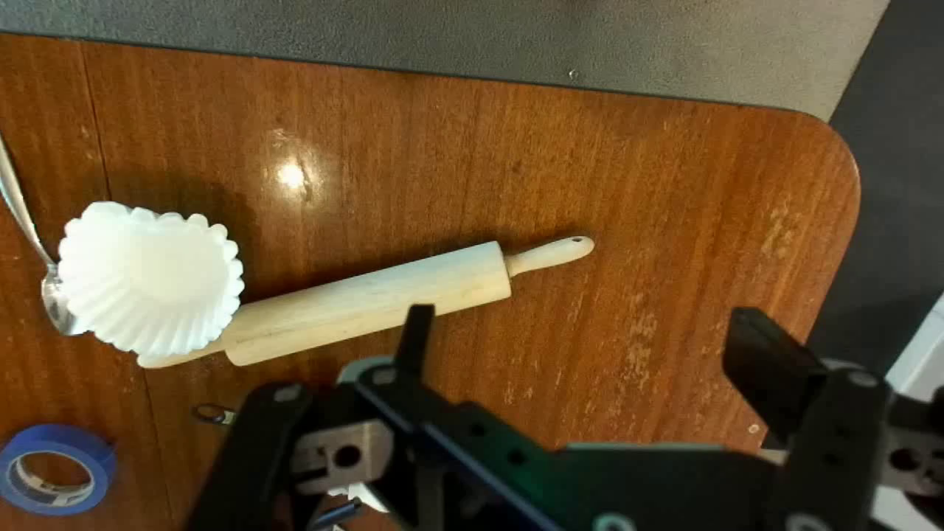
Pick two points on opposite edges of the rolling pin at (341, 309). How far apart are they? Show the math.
True size ≈ 45.8 cm
Edge pixels: (138, 362), (593, 245)
Size in pixels = √((593 - 138)² + (362 - 245)²) = 470 px
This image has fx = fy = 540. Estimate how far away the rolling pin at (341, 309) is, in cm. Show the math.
Distance from the camera = focal length · true size / size in pixels = 540 · 45.8 / 470 = 52.6 cm
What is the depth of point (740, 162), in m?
0.555
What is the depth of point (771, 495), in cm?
7.5
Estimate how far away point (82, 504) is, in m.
0.599
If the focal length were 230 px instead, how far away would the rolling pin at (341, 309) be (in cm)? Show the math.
Distance from the camera = focal length · true size / size in pixels = 230 · 45.8 / 470 = 22.4 cm
